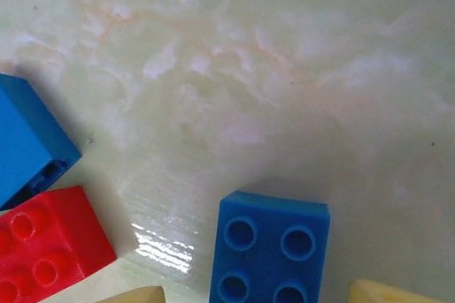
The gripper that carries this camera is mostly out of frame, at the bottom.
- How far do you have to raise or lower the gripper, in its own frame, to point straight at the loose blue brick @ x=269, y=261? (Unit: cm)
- 0.5cm up
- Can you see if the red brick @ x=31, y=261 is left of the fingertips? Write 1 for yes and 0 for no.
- 1
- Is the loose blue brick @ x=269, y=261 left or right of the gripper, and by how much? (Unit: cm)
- 0.4cm right
